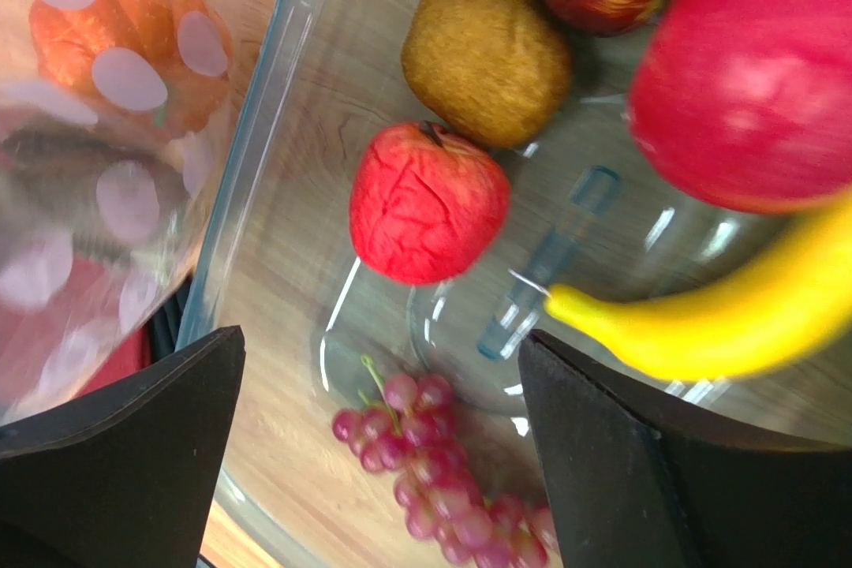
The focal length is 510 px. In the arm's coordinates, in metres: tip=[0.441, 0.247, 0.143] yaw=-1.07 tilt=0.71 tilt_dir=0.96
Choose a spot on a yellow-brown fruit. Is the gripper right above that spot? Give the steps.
Yellow-brown fruit: at (486, 65)
Going straight down, the gripper lands at: (439, 284)
Offset right in the picture ≈ 0.016 m
Offset up in the picture ≈ 0.082 m
Picture right, in the arm's axes = (cos(yaw), sin(yaw)) = (cos(-1.07), sin(-1.07)) = (0.480, -0.877)
Picture up, in the arm's axes = (-sin(yaw), cos(yaw)) = (0.877, 0.480)
Move = offset right * picture right + offset up * picture up = 0.016 * (0.480, -0.877) + 0.082 * (0.877, 0.480) = (0.080, 0.025) m
New position = tip + move = (0.441, 0.247) + (0.080, 0.025) = (0.521, 0.272) m
Length of the move = sqrt(0.080^2 + 0.025^2) = 0.084 m
Lined up (within 0.02 m)? 0.084 >= 0.02, so no
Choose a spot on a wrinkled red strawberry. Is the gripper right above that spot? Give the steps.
Wrinkled red strawberry: at (427, 201)
Going straight down, the gripper lands at: (439, 284)
Offset right in the picture ≈ -0.001 m
Offset up in the picture ≈ 0.035 m
Picture right, in the arm's axes = (cos(yaw), sin(yaw)) = (cos(-1.07), sin(-1.07)) = (0.480, -0.877)
Picture up, in the arm's axes = (-sin(yaw), cos(yaw)) = (0.877, 0.480)
Move = offset right * picture right + offset up * picture up = -0.001 * (0.480, -0.877) + 0.035 * (0.877, 0.480) = (0.030, 0.018) m
New position = tip + move = (0.441, 0.247) + (0.030, 0.018) = (0.471, 0.265) m
Length of the move = sqrt(0.030^2 + 0.018^2) = 0.035 m
Lined up (within 0.02 m)? 0.035 >= 0.02, so no
